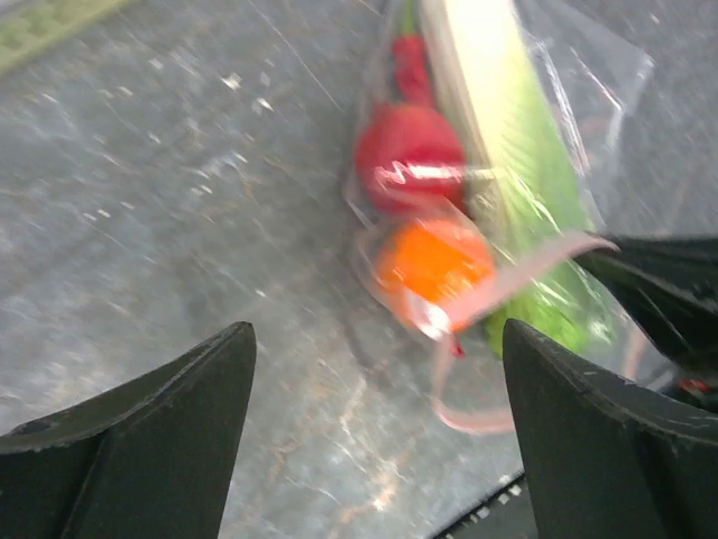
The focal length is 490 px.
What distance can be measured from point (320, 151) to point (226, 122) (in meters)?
0.065

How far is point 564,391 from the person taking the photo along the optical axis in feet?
0.311

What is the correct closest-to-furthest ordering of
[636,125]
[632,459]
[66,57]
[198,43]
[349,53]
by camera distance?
[632,459] → [66,57] → [198,43] → [349,53] → [636,125]

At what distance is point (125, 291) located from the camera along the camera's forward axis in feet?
0.963

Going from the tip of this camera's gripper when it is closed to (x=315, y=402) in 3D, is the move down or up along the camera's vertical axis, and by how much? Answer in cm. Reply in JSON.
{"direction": "down", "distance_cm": 7.1}

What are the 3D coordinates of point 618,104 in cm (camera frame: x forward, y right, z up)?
(46.1, 25.5, 16.1)

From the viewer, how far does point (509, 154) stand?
0.315 metres

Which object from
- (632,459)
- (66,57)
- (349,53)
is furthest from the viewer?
(349,53)

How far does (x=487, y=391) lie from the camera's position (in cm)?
37.8

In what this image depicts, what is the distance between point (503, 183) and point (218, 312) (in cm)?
20.0

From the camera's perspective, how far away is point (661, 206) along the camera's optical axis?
0.472m

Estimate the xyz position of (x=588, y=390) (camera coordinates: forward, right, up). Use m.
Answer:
(0.088, 0.043, -0.023)

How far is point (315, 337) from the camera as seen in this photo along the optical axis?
33.3 cm

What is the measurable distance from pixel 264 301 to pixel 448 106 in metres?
0.180

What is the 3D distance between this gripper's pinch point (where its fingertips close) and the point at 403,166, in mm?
168

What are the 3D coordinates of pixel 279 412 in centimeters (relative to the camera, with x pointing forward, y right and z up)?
(32.0, -5.1, -9.4)

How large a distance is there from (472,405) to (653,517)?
319 millimetres

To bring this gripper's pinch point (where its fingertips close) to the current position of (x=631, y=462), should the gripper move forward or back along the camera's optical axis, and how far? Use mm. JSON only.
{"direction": "back", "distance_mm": 79}

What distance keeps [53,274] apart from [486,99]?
0.932 ft

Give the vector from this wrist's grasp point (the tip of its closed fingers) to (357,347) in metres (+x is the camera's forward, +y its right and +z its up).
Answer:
(0.193, -0.007, -0.036)

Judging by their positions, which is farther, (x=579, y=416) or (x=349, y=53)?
(x=349, y=53)

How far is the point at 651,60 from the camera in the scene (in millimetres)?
486

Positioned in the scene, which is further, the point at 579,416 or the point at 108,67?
the point at 108,67

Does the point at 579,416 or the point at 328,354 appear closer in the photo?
the point at 579,416

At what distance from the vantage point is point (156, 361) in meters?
0.296

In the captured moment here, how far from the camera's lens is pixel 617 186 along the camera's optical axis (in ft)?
1.480

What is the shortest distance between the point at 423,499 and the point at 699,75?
1.739ft
